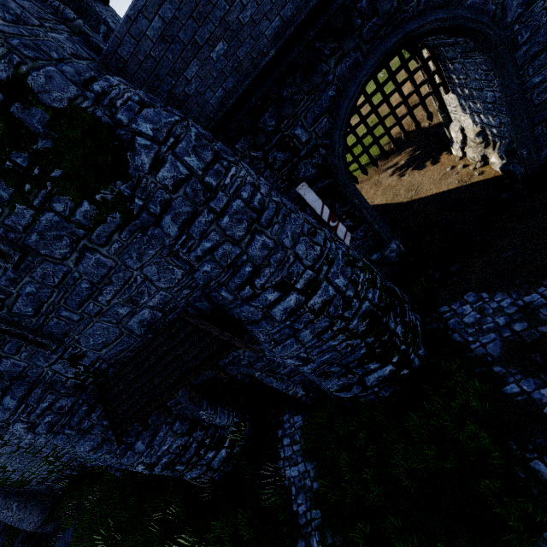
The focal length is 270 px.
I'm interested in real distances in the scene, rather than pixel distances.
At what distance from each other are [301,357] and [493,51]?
9491 millimetres

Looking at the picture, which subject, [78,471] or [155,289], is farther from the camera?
[78,471]

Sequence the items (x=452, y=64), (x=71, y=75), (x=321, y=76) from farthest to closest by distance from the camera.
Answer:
(x=452, y=64)
(x=321, y=76)
(x=71, y=75)

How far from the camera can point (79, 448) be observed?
9.17 meters

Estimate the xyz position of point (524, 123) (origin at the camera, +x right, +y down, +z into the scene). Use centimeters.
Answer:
(750, -448, 817)

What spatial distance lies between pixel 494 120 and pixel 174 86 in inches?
405

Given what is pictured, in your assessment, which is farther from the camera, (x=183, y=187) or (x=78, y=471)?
(x=78, y=471)

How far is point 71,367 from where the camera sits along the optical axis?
7.94 m

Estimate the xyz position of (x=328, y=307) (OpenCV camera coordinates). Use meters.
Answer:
(1.35, 0.83, 6.69)

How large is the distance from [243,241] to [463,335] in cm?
716

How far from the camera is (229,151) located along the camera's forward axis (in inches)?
225

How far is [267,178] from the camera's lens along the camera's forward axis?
8.52 meters

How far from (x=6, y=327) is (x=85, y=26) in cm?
720

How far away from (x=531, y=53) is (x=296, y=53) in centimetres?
646

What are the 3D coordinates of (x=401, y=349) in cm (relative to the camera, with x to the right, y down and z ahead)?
(378, 227, 810)

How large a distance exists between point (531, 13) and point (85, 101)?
10.4 meters

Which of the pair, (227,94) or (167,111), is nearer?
(167,111)

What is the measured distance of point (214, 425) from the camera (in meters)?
10.9

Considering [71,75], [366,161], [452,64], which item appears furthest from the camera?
[366,161]

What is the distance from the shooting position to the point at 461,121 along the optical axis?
11.1 meters

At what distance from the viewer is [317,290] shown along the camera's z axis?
21.5 ft

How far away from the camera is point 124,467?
9883 mm

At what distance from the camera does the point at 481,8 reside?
6.62 m
